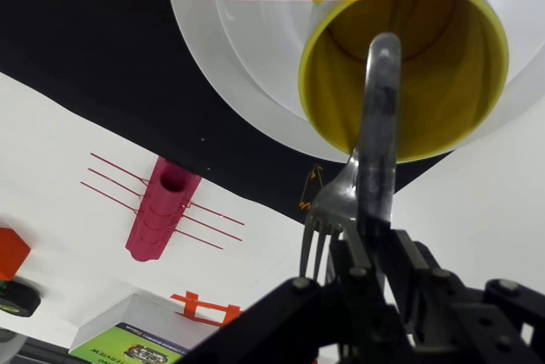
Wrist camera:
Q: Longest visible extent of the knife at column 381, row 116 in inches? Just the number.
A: 3
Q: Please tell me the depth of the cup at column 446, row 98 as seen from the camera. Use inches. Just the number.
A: 8
